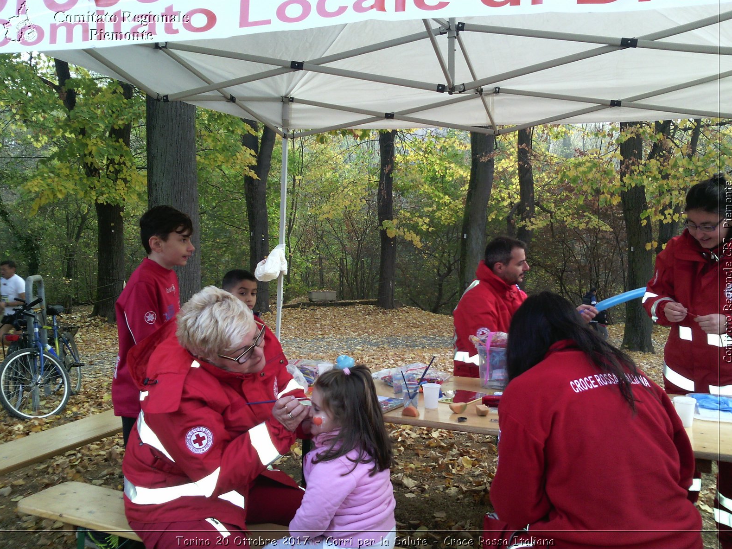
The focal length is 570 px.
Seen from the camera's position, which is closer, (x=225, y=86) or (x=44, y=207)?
(x=225, y=86)

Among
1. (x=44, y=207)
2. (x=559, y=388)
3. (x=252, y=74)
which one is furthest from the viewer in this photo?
(x=44, y=207)

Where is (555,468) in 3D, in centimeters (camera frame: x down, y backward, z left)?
(59, -174, -58)

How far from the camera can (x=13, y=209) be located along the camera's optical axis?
52.8 feet

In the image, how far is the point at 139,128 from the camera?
1631 cm

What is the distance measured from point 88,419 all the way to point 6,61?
27.3 feet

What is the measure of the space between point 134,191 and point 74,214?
8.73m

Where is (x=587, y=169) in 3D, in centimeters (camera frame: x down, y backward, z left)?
(-165, -897, -348)

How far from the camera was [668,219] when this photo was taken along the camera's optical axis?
359 inches

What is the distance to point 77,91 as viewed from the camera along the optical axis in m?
10.0

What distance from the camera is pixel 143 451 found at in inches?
86.1

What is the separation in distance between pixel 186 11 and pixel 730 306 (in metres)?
3.02

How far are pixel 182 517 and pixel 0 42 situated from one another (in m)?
1.96

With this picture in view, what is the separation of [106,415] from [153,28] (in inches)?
114

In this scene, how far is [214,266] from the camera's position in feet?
68.8

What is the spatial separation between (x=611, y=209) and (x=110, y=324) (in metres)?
13.9

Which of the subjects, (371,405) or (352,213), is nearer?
(371,405)

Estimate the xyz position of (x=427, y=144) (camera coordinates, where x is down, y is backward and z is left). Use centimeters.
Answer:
(-349, -1536, -166)

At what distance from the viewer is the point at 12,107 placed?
33.5 feet

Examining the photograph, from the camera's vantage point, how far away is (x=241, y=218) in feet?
65.4

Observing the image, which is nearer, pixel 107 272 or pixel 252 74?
pixel 252 74

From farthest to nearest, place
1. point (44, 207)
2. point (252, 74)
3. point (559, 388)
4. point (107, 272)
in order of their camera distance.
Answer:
point (44, 207) → point (107, 272) → point (252, 74) → point (559, 388)

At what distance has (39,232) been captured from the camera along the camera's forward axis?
51.4ft
